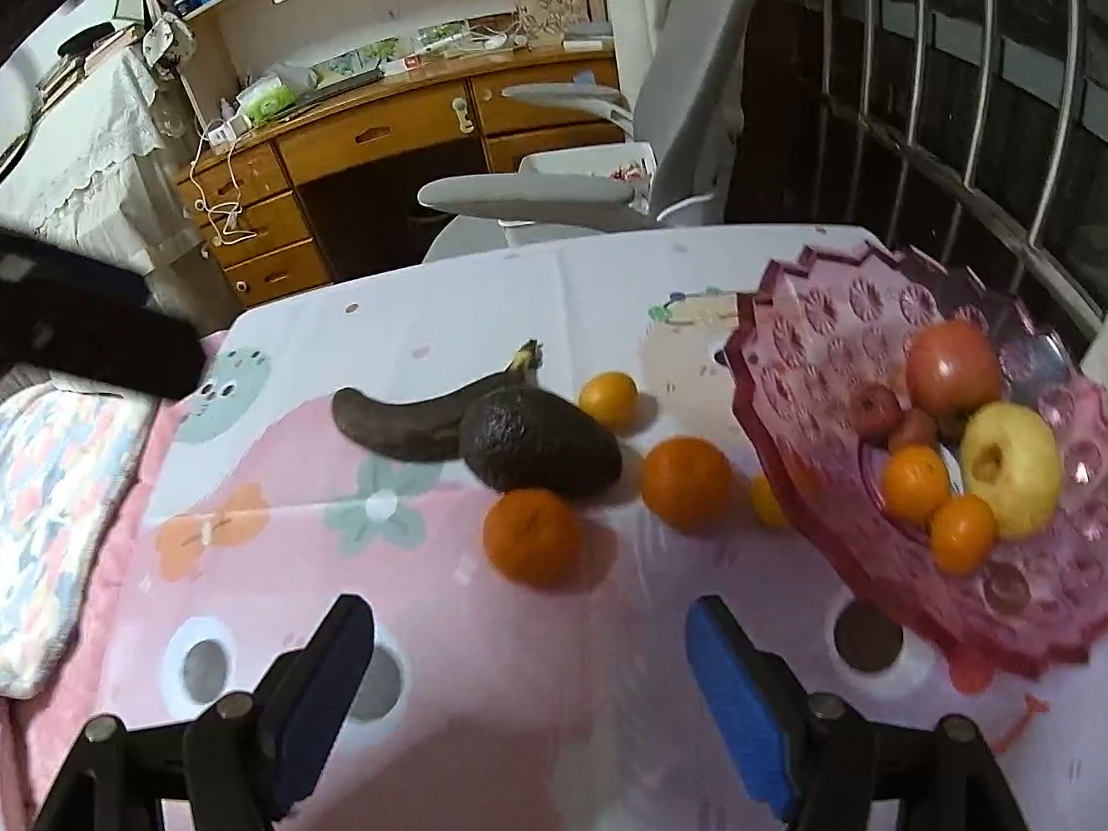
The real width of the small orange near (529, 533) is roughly 1.8 in.
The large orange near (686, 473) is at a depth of 9.0 in.
